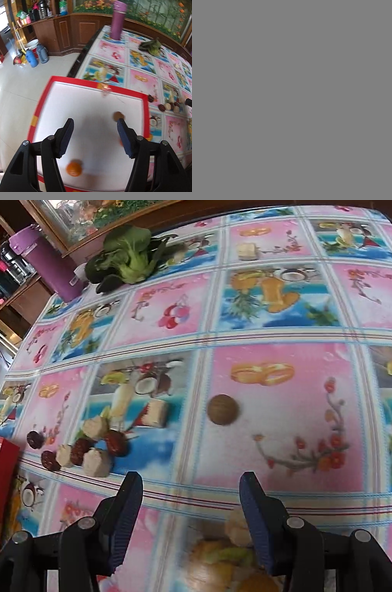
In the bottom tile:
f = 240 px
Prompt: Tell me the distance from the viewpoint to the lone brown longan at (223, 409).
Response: Approx. 6.7 inches

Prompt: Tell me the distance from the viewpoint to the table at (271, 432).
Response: Approx. 6.5 inches

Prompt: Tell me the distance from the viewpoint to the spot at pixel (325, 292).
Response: Approx. 8.6 inches

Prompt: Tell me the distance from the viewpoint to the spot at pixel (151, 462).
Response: Approx. 7.4 inches

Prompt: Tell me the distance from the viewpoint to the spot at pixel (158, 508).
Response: Approx. 6.5 inches

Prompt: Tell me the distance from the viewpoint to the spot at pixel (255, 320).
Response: Approx. 8.9 inches

